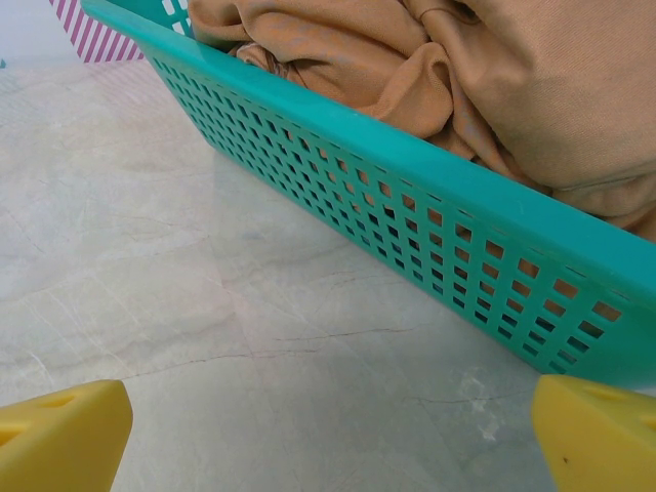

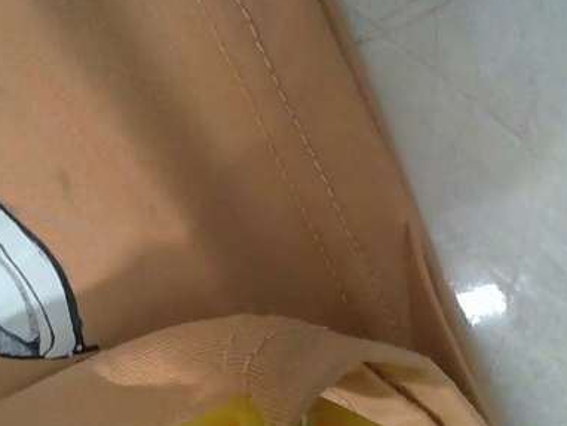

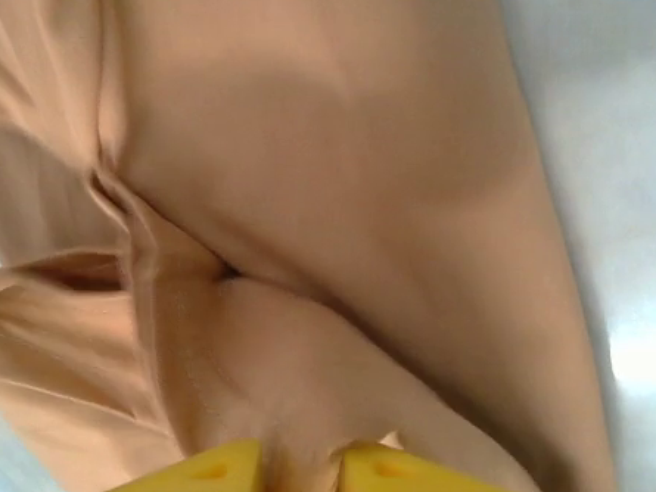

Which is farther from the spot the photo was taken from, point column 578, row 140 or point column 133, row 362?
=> Point column 133, row 362
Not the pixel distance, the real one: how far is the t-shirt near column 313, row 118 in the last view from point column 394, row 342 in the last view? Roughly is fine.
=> Around 6 cm
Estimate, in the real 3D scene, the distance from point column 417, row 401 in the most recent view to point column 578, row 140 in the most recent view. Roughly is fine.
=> Around 6 cm
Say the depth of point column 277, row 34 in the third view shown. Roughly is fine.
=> Around 12 cm
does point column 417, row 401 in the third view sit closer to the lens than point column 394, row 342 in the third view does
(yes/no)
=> Yes
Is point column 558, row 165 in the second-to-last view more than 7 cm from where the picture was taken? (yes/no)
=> Yes
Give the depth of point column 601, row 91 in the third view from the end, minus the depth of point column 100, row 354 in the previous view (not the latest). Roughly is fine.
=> -2 cm
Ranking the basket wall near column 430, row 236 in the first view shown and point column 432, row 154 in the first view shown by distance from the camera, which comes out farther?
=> The basket wall near column 430, row 236 in the first view shown
